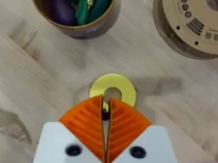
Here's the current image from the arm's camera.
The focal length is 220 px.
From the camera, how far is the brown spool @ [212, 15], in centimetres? 38.7 centimetres
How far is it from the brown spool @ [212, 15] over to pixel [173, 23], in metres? 0.067 metres
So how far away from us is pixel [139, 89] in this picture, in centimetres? 44.7 centimetres
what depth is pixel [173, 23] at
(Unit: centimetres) 38.3 centimetres
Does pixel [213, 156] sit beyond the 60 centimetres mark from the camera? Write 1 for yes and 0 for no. 0
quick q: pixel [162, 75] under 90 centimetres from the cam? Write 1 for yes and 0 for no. 1
